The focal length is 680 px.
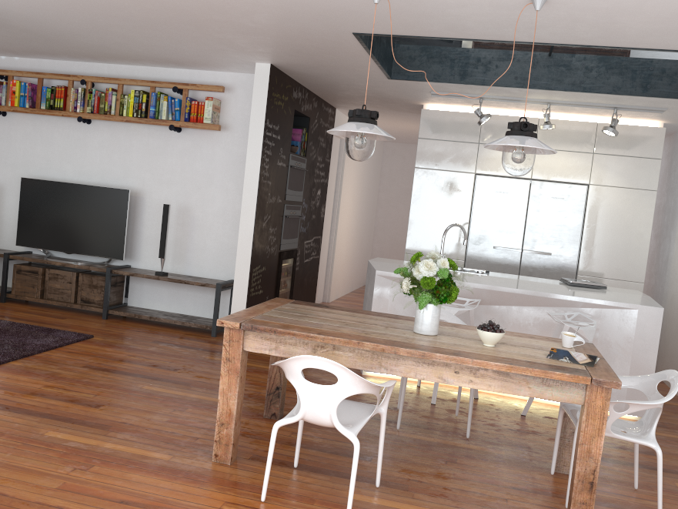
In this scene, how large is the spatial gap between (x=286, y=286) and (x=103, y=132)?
2.44 meters

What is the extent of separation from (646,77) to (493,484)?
3.69 metres

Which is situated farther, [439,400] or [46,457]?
[439,400]

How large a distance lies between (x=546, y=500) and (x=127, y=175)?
201 inches

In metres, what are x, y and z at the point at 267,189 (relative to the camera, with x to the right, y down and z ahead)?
(-0.66, -0.60, 6.25)

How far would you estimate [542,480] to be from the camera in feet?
12.2

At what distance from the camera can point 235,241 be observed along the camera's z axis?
667 cm

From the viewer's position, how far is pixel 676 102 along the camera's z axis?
569 centimetres

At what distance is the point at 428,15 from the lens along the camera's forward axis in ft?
12.9

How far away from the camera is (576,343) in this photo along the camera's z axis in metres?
3.83

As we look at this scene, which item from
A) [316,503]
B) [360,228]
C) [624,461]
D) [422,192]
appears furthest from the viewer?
[360,228]

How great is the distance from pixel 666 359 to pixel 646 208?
4.83 feet

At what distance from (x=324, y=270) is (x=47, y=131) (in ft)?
12.6

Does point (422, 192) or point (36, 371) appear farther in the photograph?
point (422, 192)

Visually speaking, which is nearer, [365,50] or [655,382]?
[655,382]

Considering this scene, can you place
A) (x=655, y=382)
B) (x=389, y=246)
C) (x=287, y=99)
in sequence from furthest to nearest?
(x=389, y=246)
(x=287, y=99)
(x=655, y=382)

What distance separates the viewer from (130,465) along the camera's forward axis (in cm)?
332

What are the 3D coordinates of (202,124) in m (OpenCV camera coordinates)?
(-1.30, -1.25, 6.53)

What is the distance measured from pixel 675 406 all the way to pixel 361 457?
129 inches

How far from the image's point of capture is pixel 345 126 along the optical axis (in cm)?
356

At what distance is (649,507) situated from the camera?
3.51 metres

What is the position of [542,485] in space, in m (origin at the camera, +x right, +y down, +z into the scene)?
(1.08, 1.23, 3.64)

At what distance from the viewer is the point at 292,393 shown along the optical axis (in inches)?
191
